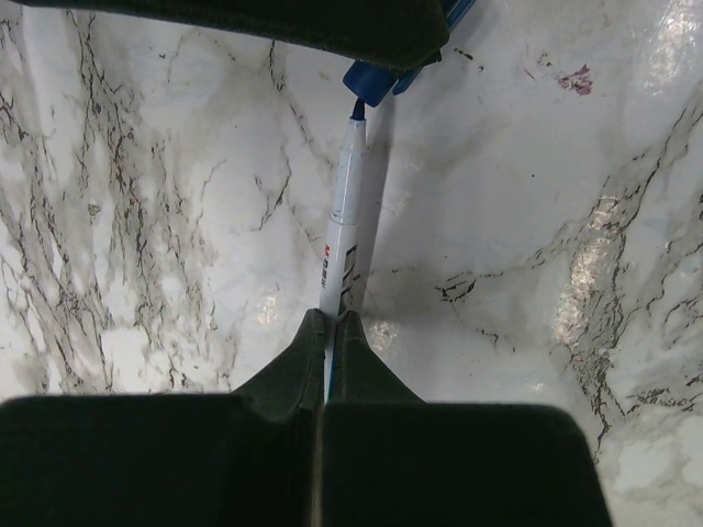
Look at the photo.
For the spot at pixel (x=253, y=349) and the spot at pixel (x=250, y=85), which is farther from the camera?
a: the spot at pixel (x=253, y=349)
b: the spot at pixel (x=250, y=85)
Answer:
a
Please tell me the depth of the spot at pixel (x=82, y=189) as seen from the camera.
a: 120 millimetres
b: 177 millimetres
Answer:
b
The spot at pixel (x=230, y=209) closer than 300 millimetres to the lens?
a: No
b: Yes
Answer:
b
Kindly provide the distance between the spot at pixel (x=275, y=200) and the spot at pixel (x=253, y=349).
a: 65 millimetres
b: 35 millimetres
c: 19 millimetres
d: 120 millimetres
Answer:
a
